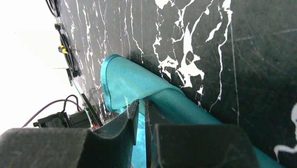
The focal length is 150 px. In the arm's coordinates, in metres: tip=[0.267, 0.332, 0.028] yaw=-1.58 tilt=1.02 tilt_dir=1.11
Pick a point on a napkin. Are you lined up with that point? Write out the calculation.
Napkin: at (133, 81)
Going straight down, the gripper lands at: (140, 103)
Gap right in the picture ≈ -0.005 m
Gap up in the picture ≈ 0.024 m
Picture right, in the arm's axes = (cos(yaw), sin(yaw)) = (cos(-1.58), sin(-1.58)) = (-0.009, -1.000)
Picture up, in the arm's axes = (-sin(yaw), cos(yaw)) = (1.000, -0.009)
Move = gap right × picture right + gap up × picture up = -0.005 × (-0.009, -1.000) + 0.024 × (1.000, -0.009) = (0.024, 0.005) m
Goal = tip + move = (0.267, 0.332) + (0.024, 0.005) = (0.291, 0.337) m
Length of the move = √(0.024² + 0.005²) = 0.025 m
Lined up (within 0.02 m)? 0.025 ≥ 0.02, so no
